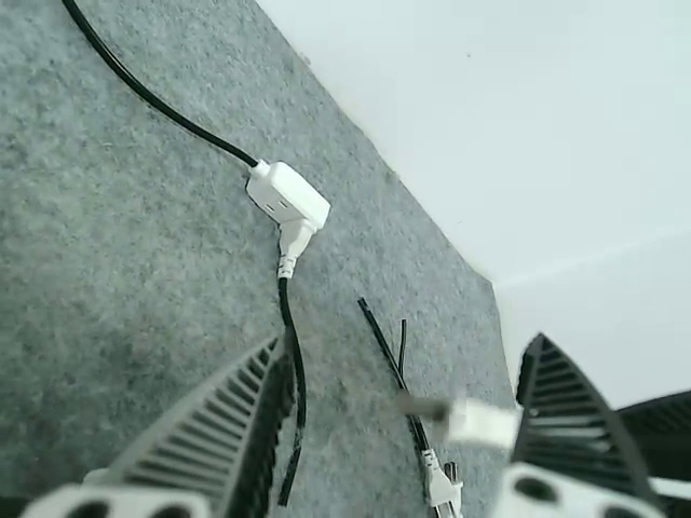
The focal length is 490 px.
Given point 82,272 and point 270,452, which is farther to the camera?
point 82,272

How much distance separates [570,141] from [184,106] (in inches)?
17.60

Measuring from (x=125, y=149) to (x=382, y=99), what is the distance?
32.2cm

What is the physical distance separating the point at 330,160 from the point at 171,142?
0.188 meters

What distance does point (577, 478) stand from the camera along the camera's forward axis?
0.075 m

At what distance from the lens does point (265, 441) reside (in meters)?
0.094

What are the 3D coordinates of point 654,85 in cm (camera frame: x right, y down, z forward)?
(32.0, -17.9, 49.9)

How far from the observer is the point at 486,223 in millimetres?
663

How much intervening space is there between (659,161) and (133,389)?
63.3cm

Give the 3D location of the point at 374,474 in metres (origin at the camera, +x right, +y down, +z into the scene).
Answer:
(0.021, 0.140, 0.320)

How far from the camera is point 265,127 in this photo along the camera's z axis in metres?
0.347

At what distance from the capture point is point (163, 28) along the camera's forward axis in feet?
0.935

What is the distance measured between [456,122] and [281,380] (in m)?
0.471

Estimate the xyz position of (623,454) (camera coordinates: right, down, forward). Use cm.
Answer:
(4.4, 3.1, 7.7)

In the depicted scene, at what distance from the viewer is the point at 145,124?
24.6 centimetres

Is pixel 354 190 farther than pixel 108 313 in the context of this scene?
Yes

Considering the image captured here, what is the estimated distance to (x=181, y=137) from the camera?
0.875 feet

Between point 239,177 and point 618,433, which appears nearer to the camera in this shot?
point 618,433

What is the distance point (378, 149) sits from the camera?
546 millimetres

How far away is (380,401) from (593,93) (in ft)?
1.275

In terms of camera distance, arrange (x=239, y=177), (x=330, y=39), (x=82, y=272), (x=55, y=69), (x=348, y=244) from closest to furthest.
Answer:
(x=82, y=272)
(x=55, y=69)
(x=239, y=177)
(x=348, y=244)
(x=330, y=39)

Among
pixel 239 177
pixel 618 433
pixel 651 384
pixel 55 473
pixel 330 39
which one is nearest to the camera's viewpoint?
pixel 618 433

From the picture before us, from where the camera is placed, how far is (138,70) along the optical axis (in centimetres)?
25.5
